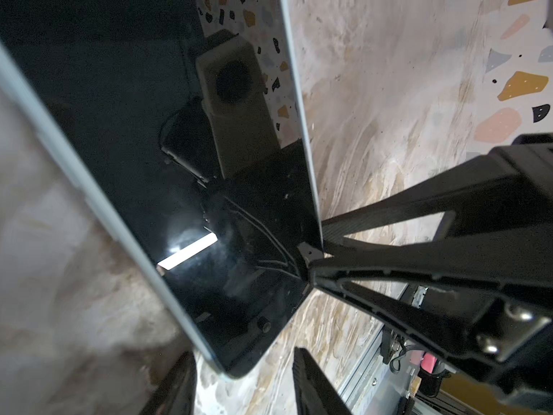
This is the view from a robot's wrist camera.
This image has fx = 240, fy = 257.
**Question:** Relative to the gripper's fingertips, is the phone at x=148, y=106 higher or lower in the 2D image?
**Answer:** higher

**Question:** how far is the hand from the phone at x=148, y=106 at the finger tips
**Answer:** 3.5 inches

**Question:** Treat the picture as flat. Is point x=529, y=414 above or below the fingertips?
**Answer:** below

